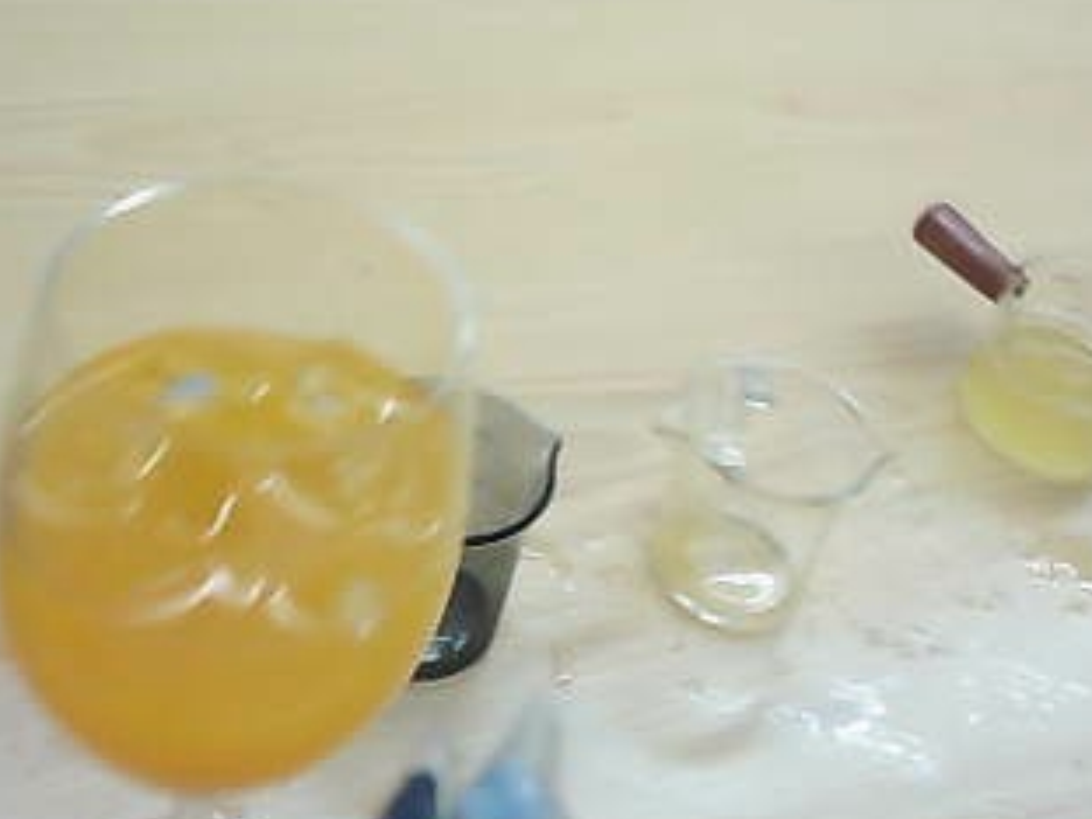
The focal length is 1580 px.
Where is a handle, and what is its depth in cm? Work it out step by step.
Location: (946, 236)
Edge pixels: (921, 214), (1014, 288)
Span in pixels = sqrt((1014 - 921)^2 + (288 - 214)^2) = 119 px
True span: about 4.5 cm
Depth = focal length * true span / span in pixels = 1580 * 4.5 / 119 = 59.7 cm
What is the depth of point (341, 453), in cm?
26.3
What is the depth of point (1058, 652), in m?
0.497
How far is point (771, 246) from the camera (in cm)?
63.7
